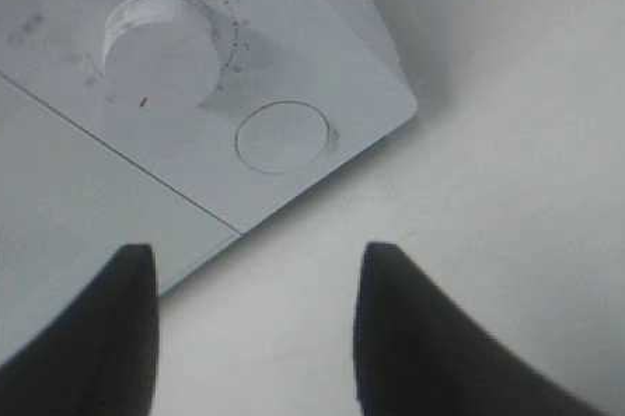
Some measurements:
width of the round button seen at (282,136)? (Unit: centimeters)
around 3.5 cm
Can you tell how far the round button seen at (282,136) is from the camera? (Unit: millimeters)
around 261 mm
